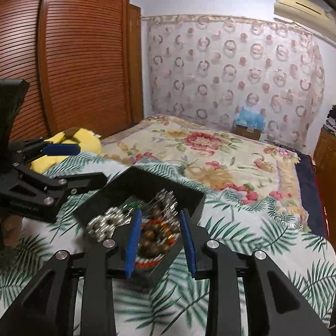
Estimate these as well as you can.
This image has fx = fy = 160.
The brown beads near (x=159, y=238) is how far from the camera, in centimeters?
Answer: 18.1 centimeters
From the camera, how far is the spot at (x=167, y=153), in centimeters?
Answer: 95.2 centimeters
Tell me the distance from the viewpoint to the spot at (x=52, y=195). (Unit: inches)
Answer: 3.6 inches
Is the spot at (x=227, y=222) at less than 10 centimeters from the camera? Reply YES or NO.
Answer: NO
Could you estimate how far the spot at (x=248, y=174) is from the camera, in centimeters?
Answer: 78.6 centimeters
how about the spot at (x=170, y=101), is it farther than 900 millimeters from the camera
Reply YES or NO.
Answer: YES
